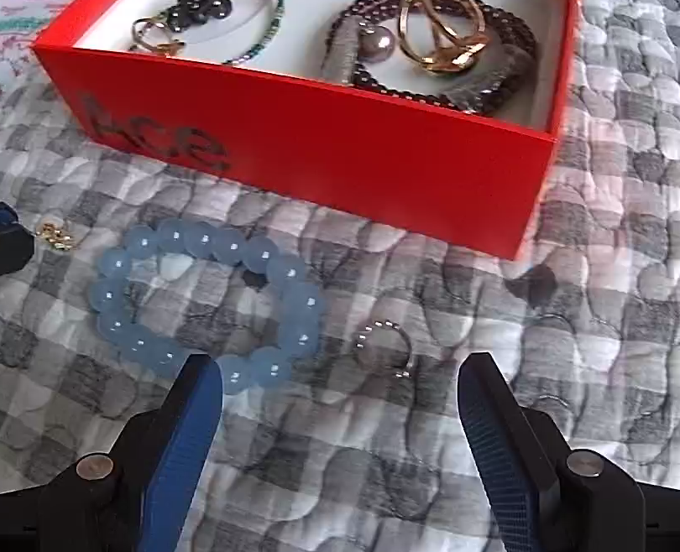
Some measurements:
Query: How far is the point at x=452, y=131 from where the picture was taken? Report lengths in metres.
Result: ~0.116 metres
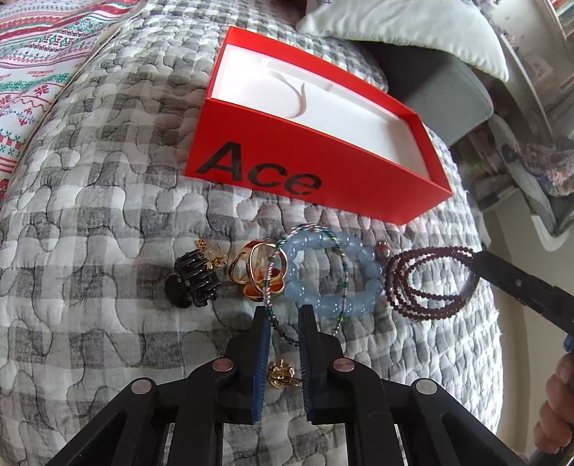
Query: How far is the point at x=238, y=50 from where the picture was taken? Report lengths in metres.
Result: ~0.144 metres
